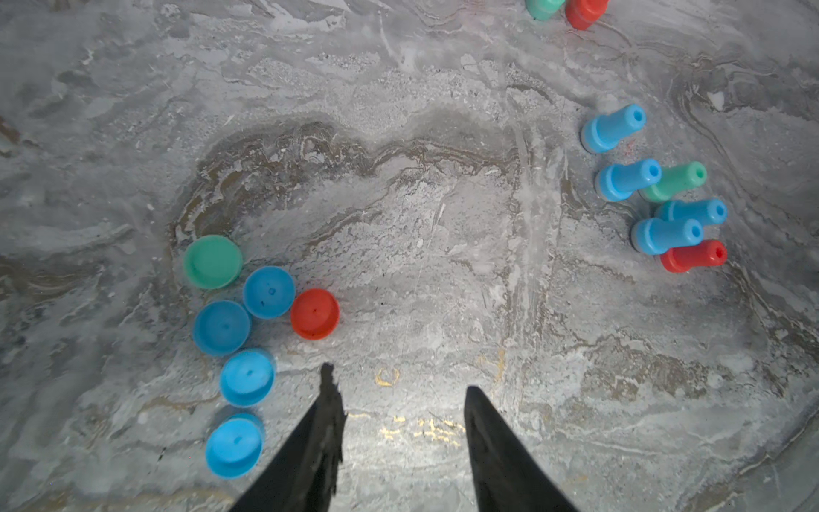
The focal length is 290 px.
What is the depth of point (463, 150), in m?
0.199
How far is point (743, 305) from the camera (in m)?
0.243
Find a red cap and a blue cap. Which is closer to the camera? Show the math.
Red cap: pixel (706, 254), depth ≈ 19.9 cm
Blue cap: pixel (223, 318), depth ≈ 15.1 cm
Depths: 15.1 < 19.9
Answer: blue cap
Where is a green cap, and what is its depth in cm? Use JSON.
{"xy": [683, 176], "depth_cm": 20.2}
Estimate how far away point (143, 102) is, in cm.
15.7
